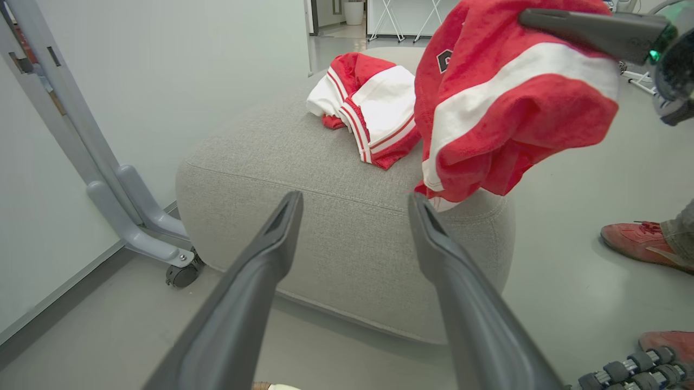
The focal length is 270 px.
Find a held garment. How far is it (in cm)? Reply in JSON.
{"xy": [499, 102], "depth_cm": 15.4}
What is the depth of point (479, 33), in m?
0.185
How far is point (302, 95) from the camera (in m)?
0.575
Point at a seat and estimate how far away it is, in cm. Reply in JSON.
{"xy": [325, 179], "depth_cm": 36.1}
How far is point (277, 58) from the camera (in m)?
1.049
